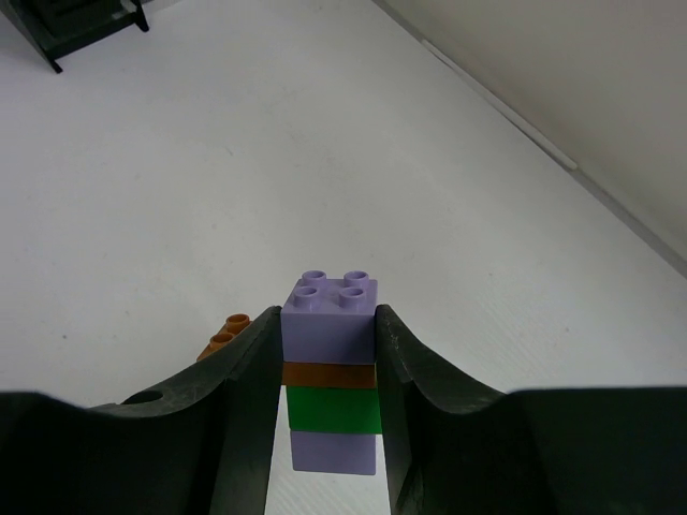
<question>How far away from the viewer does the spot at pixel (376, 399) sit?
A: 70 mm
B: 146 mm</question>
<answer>B</answer>
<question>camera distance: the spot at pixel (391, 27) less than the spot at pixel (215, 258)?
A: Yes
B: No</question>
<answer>B</answer>
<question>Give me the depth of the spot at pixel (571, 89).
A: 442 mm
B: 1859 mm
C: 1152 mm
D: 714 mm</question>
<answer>A</answer>
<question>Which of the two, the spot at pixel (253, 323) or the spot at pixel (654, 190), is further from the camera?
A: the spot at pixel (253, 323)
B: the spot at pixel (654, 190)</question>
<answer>B</answer>
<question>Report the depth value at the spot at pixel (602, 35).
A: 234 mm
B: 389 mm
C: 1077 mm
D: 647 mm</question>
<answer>B</answer>
